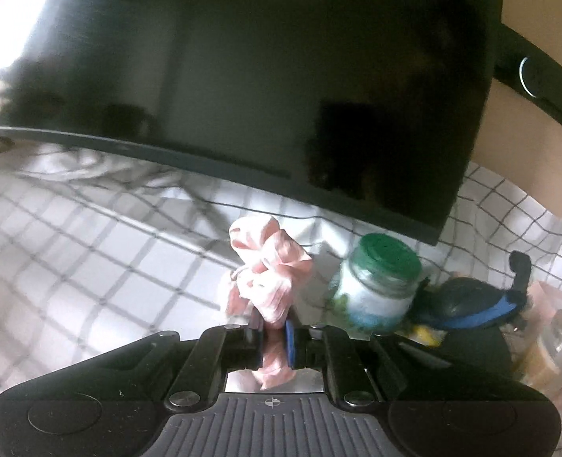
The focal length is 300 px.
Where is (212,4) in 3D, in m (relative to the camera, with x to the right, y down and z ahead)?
(-0.065, -0.221, 0.223)

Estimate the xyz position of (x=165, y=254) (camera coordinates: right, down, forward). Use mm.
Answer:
(-99, 22, 241)

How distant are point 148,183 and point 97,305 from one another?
0.212m

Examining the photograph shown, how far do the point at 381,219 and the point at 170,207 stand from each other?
0.774 ft

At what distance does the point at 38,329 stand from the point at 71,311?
41 mm

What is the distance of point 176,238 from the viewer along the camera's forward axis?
0.835 ft

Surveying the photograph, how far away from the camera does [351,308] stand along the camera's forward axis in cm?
25.6

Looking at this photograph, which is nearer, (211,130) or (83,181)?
(211,130)

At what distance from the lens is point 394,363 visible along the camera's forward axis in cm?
7.2

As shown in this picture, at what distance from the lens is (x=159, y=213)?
315mm

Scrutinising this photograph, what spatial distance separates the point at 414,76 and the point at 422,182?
4.00 inches

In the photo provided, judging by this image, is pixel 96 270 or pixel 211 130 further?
pixel 211 130

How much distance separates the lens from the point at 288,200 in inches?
14.66

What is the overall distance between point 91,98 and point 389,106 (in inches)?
13.36

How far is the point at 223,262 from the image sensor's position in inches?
9.73

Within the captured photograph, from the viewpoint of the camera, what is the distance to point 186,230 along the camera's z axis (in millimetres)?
318

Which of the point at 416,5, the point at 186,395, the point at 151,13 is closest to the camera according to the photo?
the point at 186,395

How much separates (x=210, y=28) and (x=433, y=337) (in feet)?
1.260

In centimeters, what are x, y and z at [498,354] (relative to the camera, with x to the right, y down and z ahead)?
(19.1, 10.7, 18.8)

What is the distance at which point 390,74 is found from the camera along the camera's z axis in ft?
0.744

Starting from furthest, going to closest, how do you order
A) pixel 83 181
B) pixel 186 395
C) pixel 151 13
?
pixel 83 181 > pixel 151 13 > pixel 186 395

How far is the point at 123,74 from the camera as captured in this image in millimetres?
268

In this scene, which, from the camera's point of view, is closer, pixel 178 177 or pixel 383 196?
pixel 383 196
